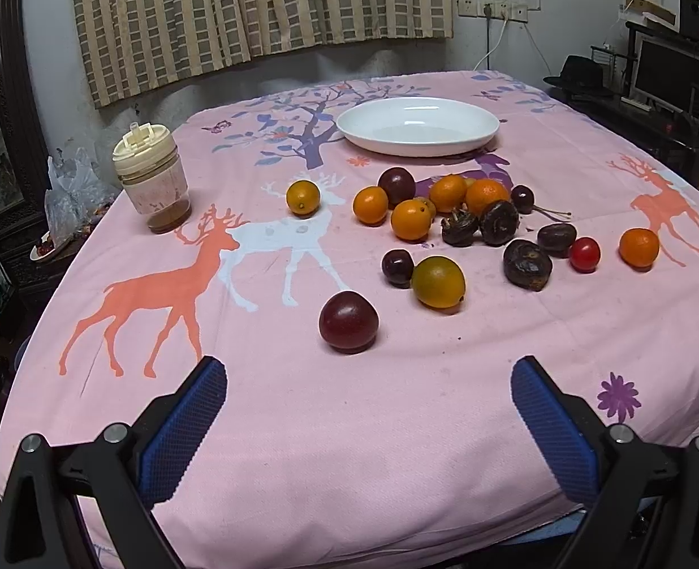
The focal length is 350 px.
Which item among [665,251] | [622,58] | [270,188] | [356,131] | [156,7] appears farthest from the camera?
[622,58]

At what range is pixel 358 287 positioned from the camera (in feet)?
0.924

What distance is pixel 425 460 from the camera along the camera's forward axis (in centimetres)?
16.6

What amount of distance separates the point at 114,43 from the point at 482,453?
4.998ft

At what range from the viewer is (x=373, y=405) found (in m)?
0.197

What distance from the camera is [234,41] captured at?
34.97 inches

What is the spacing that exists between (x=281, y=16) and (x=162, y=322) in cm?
113.8

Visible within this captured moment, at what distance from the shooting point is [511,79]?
2.451 ft

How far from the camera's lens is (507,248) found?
0.265m

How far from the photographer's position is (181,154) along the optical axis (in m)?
0.563

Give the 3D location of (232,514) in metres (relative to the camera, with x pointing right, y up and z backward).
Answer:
(-0.065, -0.126, -0.153)

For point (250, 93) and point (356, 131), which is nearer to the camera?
point (356, 131)

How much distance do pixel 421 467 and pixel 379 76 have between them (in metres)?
1.380

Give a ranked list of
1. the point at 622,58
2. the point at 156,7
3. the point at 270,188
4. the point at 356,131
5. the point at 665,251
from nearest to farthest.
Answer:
the point at 665,251 → the point at 270,188 → the point at 356,131 → the point at 156,7 → the point at 622,58

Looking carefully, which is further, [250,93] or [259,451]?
[250,93]

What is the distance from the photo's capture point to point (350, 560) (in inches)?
5.80

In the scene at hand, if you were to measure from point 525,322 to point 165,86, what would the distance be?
1.441 meters

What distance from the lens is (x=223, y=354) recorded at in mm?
246

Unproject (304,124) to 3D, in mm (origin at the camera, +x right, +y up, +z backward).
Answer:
(-86, 294, -593)

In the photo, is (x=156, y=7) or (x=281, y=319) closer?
(x=281, y=319)

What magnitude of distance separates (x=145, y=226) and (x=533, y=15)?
64.38 inches

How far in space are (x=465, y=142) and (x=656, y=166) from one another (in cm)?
35.9

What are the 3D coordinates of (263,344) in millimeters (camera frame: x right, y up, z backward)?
(-63, -44, -249)
